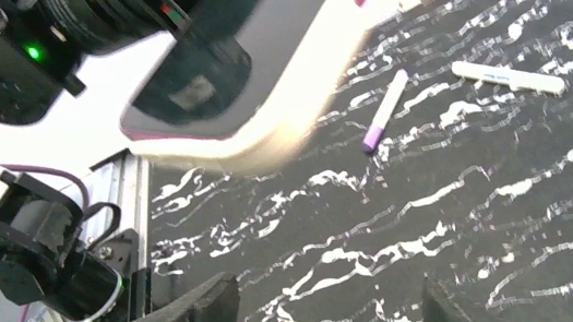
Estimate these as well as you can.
**Measure how far the white marker at (516, 80) is from the gripper's fingertips. In centimeters, please. A rough figure will do. Write numbers in words.**
Thirty-nine centimetres.

